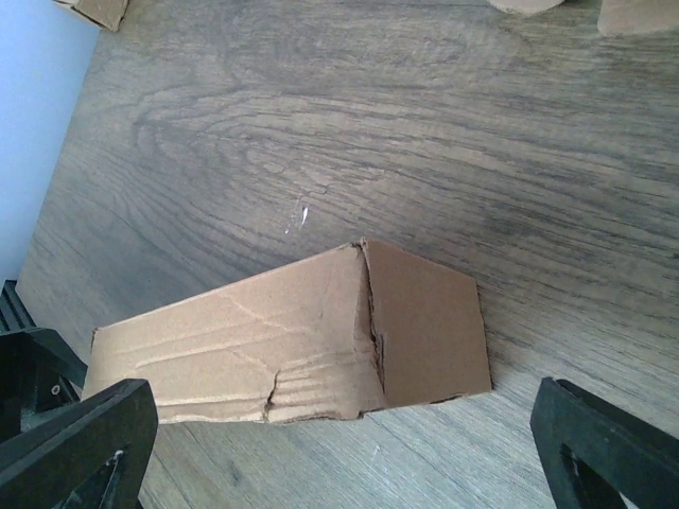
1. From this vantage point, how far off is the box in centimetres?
The distance between the lens and the box is 12.9 cm.
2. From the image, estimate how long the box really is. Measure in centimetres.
The actual length of the box is close to 20.2 cm.
